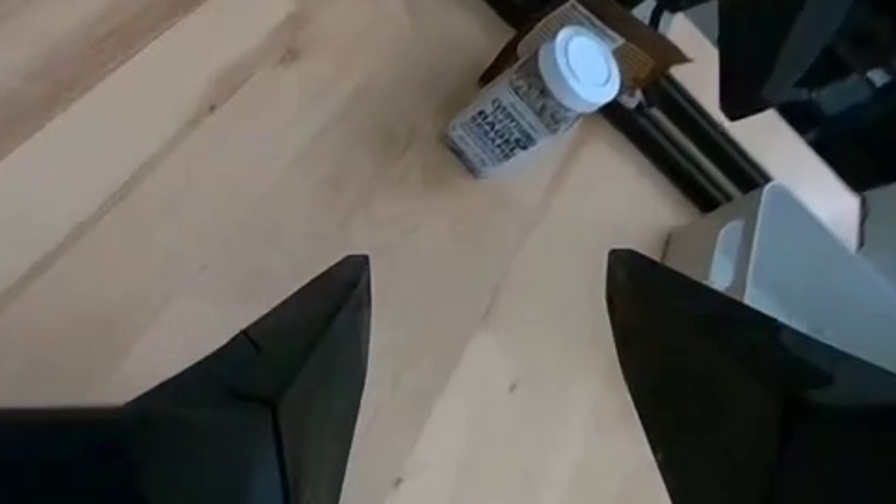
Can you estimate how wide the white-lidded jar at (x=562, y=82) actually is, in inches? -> 1.7 inches
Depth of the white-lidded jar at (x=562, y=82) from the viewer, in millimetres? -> 298 millimetres
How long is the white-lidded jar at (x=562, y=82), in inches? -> 4.4 inches
